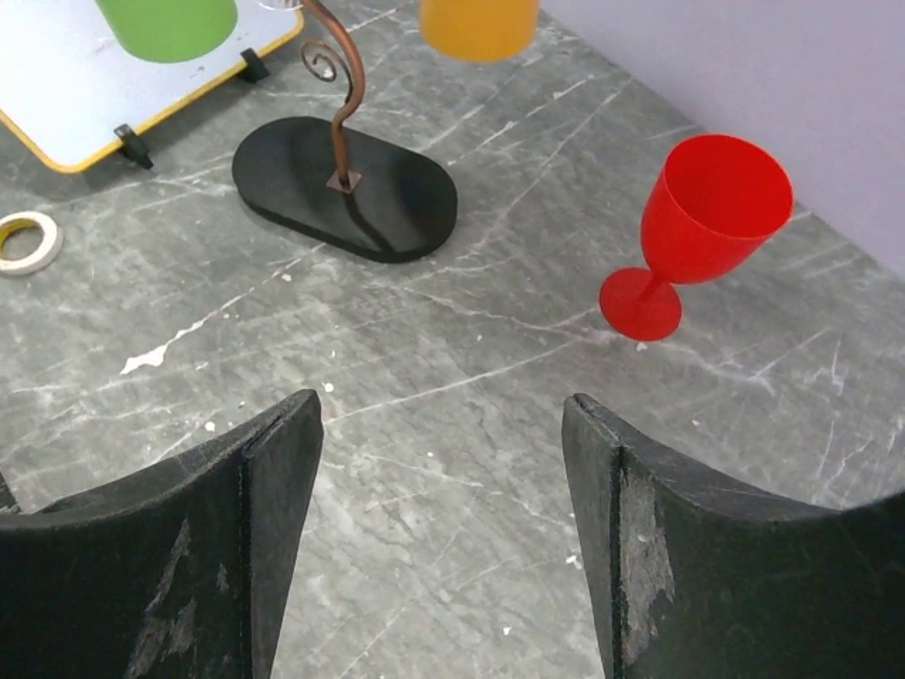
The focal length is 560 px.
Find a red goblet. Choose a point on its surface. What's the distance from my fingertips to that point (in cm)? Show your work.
Where the fingertips would meet: at (451, 398), depth ≈ 14.9 cm
Red goblet: at (721, 197), depth ≈ 39.3 cm
Ahead = object depth − fingertip depth = 39.3 − 14.9 = 24.4 cm
Right of the fingertips ≈ 18.7 cm
Down from the fingertips ≈ -11.5 cm
Distance = √(ahead² + right² + down²) = √(24.4² + 18.7² + (-11.5)²) = 32.8 cm
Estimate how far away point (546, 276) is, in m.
0.507
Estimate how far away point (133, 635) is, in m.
0.065
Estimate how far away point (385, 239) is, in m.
0.494
